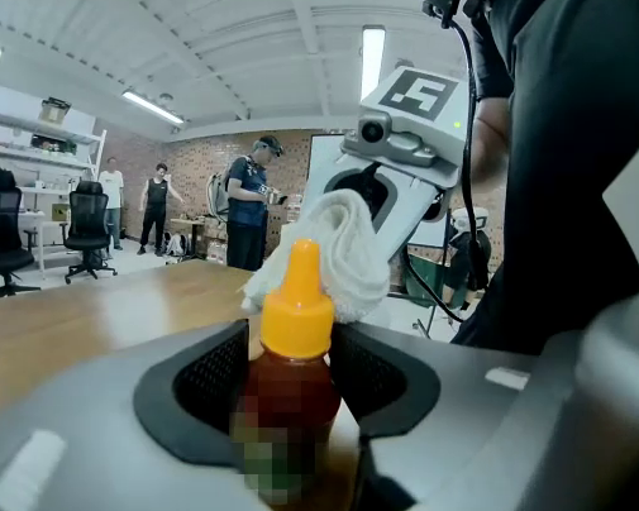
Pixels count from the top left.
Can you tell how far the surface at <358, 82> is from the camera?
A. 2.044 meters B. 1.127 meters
A. 2.044 meters

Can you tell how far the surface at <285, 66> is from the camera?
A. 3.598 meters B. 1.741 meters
B. 1.741 meters

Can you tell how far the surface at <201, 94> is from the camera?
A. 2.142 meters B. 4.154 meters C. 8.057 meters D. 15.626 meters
A. 2.142 meters

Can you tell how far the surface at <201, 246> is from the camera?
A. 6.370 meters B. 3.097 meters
B. 3.097 meters

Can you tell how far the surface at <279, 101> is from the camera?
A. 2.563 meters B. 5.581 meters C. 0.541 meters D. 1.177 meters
A. 2.563 meters

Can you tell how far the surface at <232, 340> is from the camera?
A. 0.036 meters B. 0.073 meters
B. 0.073 meters

